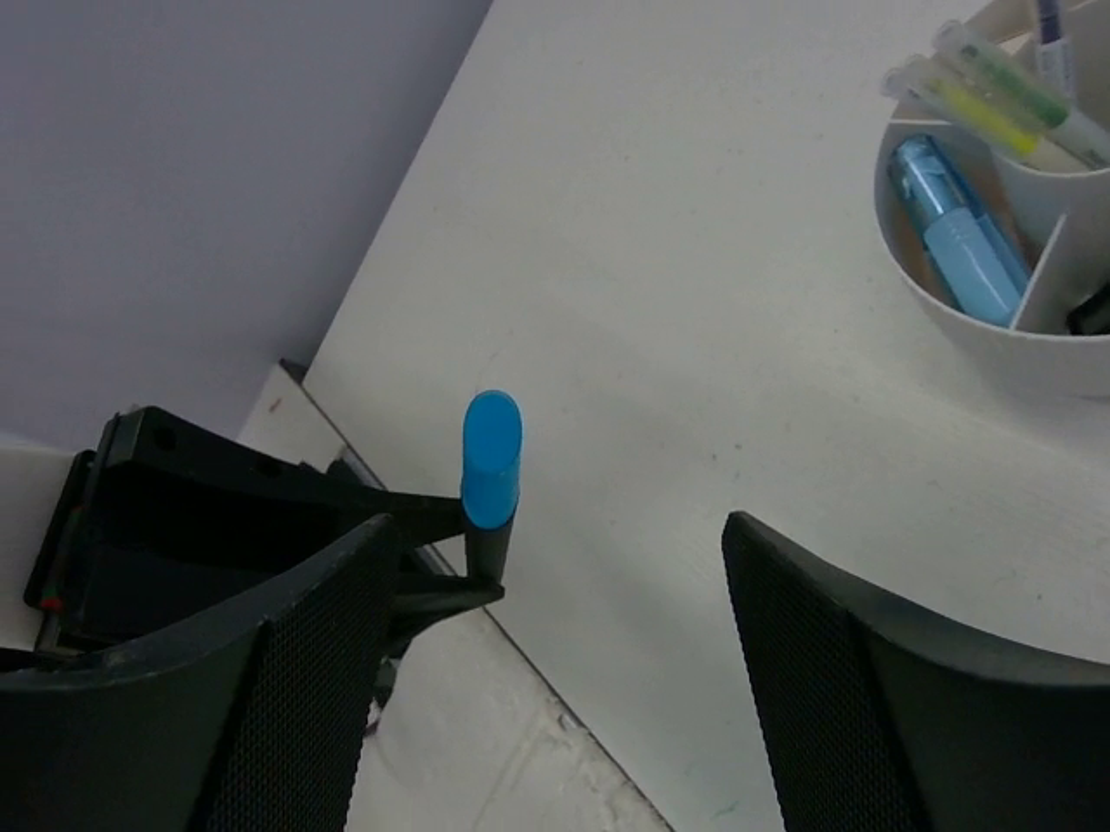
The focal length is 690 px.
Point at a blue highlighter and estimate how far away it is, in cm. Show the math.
Pixel: (491, 425)
Endpoints: (461, 485), (517, 487)
Size in pixels = sqrt((517 - 461)^2 + (487 - 485)^2) = 56 px
Real size ≈ 1.5 cm
Distance = focal length * real size / size in pixels = 690 * 1.5 / 56 = 18.5 cm
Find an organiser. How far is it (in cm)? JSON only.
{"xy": [1058, 212], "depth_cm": 22.1}
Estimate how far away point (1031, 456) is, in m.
0.291
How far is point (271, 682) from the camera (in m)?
0.080
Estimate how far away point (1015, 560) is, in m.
0.286
